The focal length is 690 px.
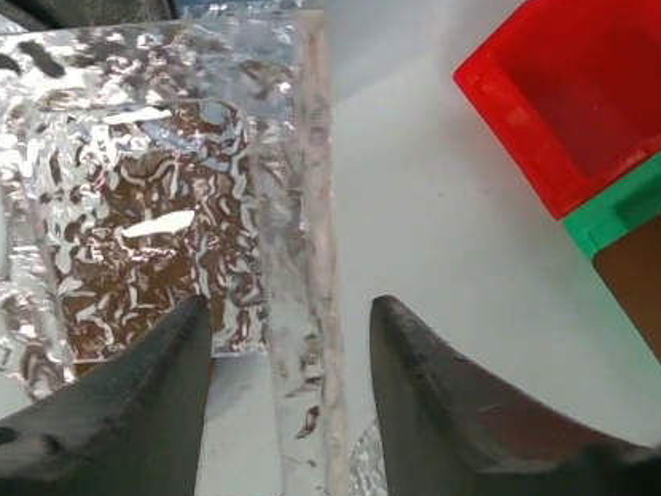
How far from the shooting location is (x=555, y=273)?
44.6cm

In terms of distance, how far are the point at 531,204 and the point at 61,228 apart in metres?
0.355

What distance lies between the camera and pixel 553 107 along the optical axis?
0.488m

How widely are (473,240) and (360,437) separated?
0.145 meters

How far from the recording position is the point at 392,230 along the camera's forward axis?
44.6 cm

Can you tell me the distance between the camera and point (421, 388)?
0.093 m

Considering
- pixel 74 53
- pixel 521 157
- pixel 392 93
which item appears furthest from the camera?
pixel 392 93

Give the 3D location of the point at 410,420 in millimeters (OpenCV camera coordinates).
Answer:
(11, 23, 95)

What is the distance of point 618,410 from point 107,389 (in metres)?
0.392

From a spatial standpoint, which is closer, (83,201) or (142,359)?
(142,359)

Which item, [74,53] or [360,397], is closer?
[74,53]

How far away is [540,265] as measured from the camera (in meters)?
0.447

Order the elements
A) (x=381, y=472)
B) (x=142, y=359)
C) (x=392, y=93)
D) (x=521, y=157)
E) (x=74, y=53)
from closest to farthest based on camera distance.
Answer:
(x=142, y=359)
(x=74, y=53)
(x=381, y=472)
(x=521, y=157)
(x=392, y=93)

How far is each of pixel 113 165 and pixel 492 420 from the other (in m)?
0.116

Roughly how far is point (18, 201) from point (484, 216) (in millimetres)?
341

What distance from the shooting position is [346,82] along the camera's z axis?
0.482m

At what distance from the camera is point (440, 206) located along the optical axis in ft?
1.491

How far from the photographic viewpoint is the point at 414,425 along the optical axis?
0.300ft

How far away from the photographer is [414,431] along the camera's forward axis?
0.091 m

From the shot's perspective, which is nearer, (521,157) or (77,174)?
(77,174)

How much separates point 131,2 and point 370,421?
297 mm

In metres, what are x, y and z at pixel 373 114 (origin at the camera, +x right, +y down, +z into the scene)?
(0.029, -0.093, 0.475)

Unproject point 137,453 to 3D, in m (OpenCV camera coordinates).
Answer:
(-0.022, 0.023, 0.076)
